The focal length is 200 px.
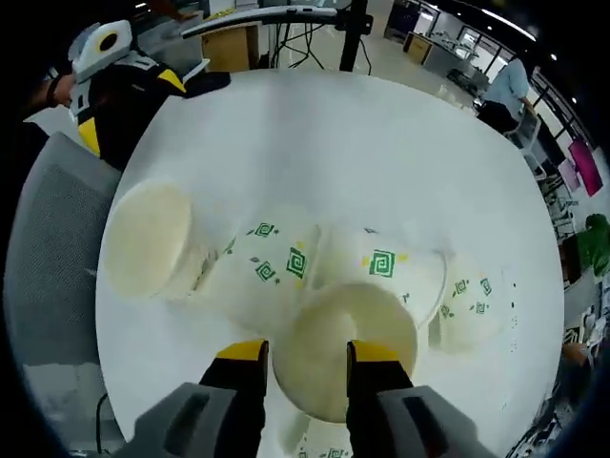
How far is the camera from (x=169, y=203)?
3.55 inches

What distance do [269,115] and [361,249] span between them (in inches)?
8.99

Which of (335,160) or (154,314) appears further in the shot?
(335,160)

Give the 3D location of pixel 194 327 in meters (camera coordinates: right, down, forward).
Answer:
(-0.100, 0.077, 0.144)

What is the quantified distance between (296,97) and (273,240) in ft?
0.868

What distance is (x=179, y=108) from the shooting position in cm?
24.3

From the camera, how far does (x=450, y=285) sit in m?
0.134

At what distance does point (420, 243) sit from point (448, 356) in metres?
0.132

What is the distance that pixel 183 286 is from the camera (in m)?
0.096

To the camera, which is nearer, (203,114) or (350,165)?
(350,165)

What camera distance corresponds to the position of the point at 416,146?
0.237 m

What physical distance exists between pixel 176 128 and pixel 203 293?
0.278 meters

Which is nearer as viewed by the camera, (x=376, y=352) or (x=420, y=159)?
(x=376, y=352)

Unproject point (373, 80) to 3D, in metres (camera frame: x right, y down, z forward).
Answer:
(0.143, -0.349, 0.309)

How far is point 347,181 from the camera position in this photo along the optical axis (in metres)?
0.202

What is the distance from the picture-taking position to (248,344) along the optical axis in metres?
0.097

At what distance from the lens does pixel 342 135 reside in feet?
0.745

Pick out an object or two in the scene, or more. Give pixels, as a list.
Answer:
- upright paper cup (344, 337)
